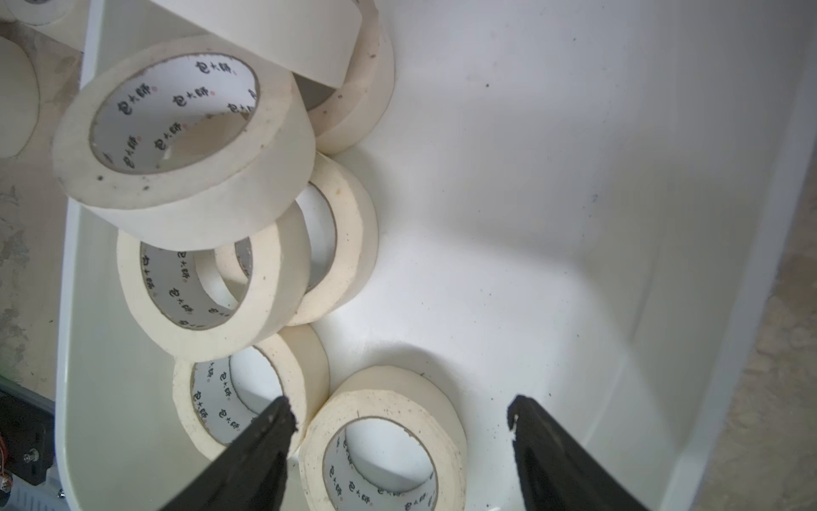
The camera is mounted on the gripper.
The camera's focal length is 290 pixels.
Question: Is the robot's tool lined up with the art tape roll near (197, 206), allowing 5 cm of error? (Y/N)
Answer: N

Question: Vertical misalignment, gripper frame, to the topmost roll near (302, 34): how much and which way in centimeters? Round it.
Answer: up: 11

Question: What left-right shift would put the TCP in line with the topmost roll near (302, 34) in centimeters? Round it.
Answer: left: 5

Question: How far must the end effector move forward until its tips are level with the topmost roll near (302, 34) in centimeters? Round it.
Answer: 9

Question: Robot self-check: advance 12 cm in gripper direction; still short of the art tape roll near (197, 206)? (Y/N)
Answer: N

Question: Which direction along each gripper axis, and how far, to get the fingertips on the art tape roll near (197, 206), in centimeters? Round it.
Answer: left: 9 / up: 5 / forward: 6

